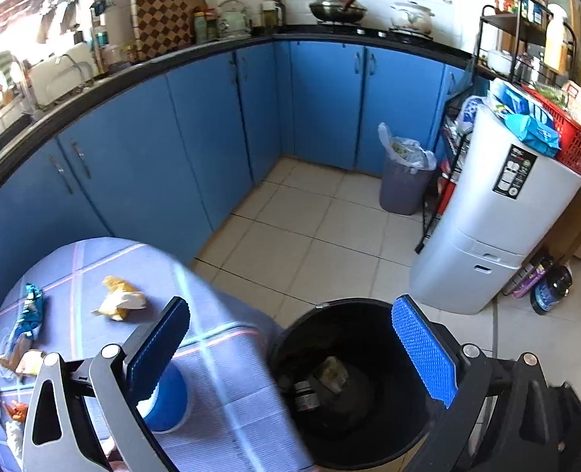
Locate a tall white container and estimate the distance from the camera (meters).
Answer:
(491, 215), 0.484 meters

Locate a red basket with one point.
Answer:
(571,138)

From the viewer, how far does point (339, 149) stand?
1.307m

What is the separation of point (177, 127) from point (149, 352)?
2.582ft

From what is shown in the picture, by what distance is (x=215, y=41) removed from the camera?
3.435ft

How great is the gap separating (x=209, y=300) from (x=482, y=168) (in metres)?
0.632

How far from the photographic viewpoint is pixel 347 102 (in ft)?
3.546

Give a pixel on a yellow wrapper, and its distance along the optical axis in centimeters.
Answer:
[121,300], 19.4 centimeters

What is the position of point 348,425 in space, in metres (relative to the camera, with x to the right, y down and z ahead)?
(0.113, 0.372, 0.372)

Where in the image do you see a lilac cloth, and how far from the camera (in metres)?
(227, 375), 0.187 metres

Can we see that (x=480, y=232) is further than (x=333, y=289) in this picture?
No

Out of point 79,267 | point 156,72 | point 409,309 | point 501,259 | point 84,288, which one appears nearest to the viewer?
point 409,309

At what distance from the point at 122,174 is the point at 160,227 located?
25.1 centimetres

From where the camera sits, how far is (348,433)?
359 mm

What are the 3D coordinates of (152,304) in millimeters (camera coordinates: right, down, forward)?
(-149, 75, 232)

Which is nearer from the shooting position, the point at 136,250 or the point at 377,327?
the point at 136,250

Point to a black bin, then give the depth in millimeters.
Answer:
[371,305], 302 millimeters

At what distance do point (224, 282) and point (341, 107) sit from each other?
3.273 feet

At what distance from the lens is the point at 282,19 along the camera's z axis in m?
1.172

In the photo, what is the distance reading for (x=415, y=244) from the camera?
3.411 feet

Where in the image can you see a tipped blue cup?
[169,399]

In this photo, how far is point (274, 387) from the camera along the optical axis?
0.182 m

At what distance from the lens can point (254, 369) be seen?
0.191 metres
